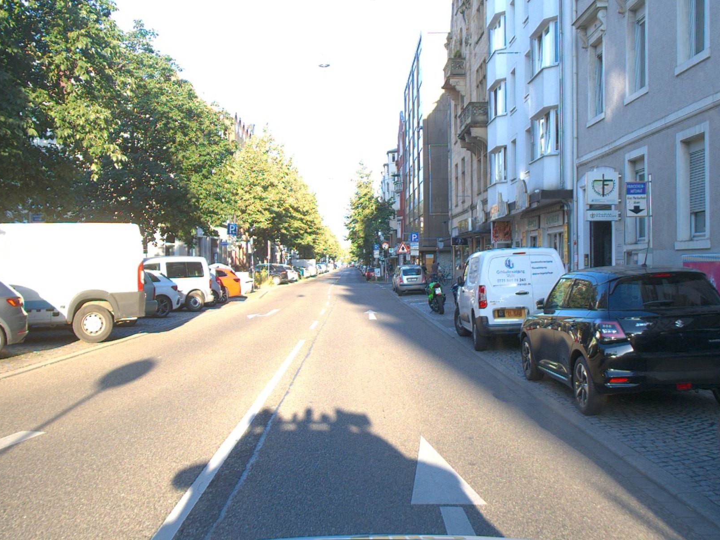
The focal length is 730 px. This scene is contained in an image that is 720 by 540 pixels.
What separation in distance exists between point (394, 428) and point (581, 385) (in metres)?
2.20

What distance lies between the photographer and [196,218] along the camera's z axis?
3376 cm

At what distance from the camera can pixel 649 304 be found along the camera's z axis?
7.29m

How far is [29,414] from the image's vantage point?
24.6 ft

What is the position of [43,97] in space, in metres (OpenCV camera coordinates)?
(-7.24, -3.76, 16.68)

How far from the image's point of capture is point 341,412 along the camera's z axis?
25.9ft

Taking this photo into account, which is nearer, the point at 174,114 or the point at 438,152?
the point at 174,114

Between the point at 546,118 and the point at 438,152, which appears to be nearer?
the point at 546,118

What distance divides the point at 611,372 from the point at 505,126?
2548cm

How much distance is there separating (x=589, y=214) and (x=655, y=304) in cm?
1160

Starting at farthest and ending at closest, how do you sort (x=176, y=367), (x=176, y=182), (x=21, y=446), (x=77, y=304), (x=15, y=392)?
(x=176, y=182), (x=77, y=304), (x=176, y=367), (x=15, y=392), (x=21, y=446)

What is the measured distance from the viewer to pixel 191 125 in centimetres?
3132

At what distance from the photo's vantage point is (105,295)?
14355 millimetres

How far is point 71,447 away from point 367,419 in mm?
2823

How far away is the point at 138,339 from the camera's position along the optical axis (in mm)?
15959

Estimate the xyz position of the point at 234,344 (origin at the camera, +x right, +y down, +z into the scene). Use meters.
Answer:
(-2.53, 1.43, 14.71)

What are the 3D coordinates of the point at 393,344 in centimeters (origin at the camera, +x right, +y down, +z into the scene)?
(70, 146, 1494)

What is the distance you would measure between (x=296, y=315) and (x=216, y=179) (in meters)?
11.2

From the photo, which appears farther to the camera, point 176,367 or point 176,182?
point 176,182

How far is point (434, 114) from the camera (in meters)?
69.7

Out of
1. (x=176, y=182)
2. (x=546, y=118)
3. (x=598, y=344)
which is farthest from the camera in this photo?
(x=176, y=182)

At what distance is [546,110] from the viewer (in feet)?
78.8

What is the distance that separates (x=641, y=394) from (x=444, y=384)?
8.17ft
